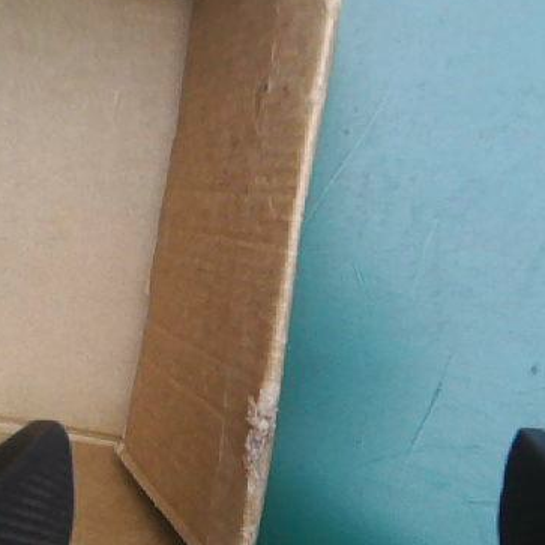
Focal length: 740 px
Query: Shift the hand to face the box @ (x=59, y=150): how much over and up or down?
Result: 0.086 meters to the left and 0.019 meters up should do it.
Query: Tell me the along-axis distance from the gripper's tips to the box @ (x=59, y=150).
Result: Something like 0.180 meters.
